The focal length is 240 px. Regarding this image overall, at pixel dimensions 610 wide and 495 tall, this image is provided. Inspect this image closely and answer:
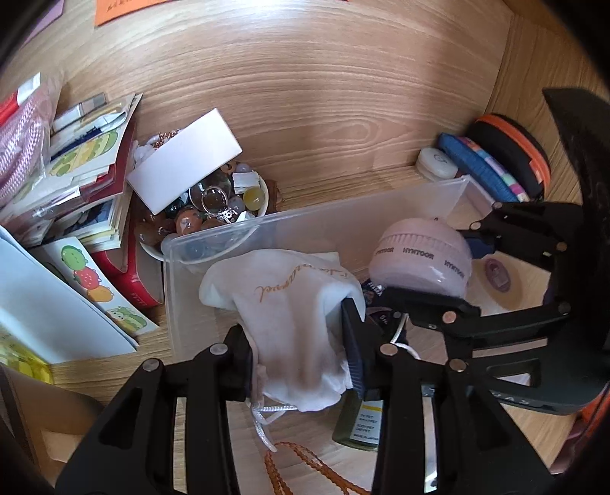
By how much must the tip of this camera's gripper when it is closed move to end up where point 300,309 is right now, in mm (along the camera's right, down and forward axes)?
(-2, -7, -31)

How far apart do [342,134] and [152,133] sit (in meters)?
0.19

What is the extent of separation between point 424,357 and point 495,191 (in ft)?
0.78

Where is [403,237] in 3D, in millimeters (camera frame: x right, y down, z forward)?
(51, -5, 115)

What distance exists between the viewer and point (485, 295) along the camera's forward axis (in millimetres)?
116

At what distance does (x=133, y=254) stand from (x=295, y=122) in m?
0.18

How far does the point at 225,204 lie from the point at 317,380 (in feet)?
0.41

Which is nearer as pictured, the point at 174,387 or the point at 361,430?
the point at 174,387

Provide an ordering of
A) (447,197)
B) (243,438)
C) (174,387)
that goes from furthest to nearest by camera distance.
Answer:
(447,197) → (243,438) → (174,387)

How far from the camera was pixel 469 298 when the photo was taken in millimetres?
122

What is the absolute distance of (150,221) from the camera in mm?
137

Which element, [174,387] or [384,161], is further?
[384,161]

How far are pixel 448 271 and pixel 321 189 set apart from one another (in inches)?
7.61

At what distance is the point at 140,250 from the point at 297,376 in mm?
135

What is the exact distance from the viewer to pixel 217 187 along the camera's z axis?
0.509 ft

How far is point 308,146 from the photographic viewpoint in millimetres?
232

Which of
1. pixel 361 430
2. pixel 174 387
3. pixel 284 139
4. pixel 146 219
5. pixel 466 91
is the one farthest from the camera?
pixel 466 91

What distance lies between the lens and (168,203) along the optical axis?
0.13 m

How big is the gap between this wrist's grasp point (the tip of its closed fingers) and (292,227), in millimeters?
49

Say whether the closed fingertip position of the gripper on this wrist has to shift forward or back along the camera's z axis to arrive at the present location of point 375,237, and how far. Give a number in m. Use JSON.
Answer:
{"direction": "forward", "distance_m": 0.058}

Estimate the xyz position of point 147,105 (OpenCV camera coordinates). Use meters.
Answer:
(-0.125, -0.112, 0.130)

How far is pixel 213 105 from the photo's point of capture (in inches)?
6.27

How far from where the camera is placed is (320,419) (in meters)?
0.13

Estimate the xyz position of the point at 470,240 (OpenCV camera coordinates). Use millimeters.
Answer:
(103, -4, 119)

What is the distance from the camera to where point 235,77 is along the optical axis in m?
0.15

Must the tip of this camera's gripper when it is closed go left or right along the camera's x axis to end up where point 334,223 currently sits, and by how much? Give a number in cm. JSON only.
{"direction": "right", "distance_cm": 2.0}

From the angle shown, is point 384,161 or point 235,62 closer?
point 235,62
